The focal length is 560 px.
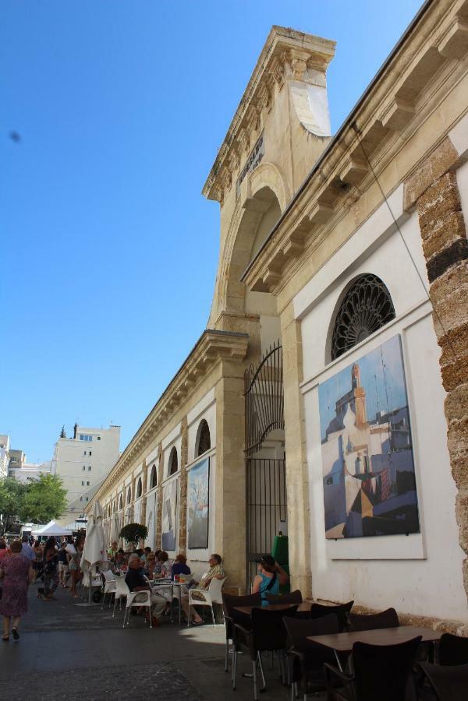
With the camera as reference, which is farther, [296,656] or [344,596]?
[344,596]

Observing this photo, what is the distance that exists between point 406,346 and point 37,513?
6158 cm

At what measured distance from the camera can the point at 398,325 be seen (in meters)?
5.63

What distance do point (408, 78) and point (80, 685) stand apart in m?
6.55

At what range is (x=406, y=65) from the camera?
520 cm

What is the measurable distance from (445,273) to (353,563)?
10.8 ft

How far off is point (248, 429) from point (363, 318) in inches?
218

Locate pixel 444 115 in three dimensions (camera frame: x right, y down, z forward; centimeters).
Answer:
(192, -215, 509)

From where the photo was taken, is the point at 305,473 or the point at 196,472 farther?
the point at 196,472

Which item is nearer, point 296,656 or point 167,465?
point 296,656

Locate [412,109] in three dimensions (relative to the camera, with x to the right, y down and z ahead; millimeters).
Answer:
(1743, -2361, 5461)

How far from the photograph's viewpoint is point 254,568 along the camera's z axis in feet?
36.6

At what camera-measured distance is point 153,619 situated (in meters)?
9.60

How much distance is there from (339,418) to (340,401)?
20cm

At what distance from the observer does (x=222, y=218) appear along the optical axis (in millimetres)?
14719

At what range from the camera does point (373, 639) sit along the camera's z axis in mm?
4125

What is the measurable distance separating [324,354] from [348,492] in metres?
1.93

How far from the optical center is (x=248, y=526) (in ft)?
36.8

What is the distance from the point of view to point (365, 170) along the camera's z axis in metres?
6.29

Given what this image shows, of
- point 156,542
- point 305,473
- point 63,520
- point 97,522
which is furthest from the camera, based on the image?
point 63,520

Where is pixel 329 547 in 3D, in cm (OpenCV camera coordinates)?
(113, 234, 662)

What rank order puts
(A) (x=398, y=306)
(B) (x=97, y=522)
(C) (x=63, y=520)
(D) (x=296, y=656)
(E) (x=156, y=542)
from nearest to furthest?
(D) (x=296, y=656) → (A) (x=398, y=306) → (B) (x=97, y=522) → (E) (x=156, y=542) → (C) (x=63, y=520)

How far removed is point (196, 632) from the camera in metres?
8.89
